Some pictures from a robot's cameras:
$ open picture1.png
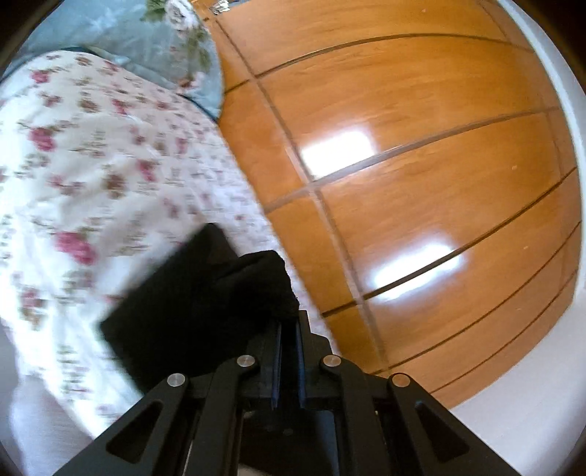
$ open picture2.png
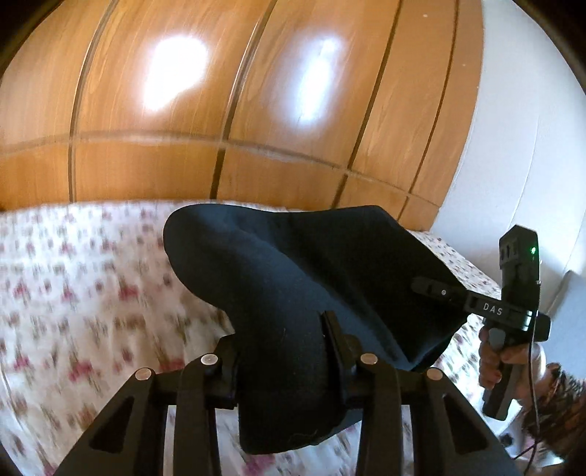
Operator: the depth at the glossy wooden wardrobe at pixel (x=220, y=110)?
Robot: 418 millimeters.
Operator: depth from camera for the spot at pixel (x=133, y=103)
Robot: 318 millimeters.
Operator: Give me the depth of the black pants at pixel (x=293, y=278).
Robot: 131 millimeters.
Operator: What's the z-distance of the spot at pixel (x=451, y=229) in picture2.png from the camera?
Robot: 1000 millimeters.
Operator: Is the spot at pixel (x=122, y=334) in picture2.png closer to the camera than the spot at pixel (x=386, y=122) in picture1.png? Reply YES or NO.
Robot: YES.
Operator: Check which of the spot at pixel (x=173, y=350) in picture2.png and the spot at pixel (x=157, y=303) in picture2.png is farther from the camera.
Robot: The spot at pixel (x=157, y=303) in picture2.png.
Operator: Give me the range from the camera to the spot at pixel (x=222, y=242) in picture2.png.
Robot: 142 millimeters.
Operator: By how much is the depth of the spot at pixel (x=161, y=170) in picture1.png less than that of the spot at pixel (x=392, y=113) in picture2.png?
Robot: 360 millimeters.
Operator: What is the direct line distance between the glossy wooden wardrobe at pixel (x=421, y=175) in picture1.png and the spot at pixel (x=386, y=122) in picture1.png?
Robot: 196 millimeters.
